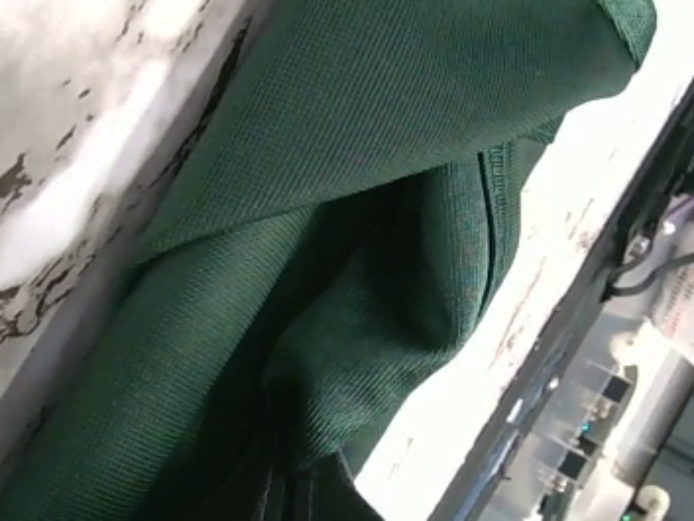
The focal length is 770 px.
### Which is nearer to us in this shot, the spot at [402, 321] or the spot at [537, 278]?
spot at [402, 321]

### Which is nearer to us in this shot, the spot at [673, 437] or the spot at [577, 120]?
spot at [577, 120]

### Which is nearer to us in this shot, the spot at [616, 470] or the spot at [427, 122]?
spot at [427, 122]

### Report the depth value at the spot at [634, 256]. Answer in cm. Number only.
49.1

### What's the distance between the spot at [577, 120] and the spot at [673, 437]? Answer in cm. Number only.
232.8

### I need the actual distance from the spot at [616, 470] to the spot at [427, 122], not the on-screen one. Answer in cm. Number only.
114.9

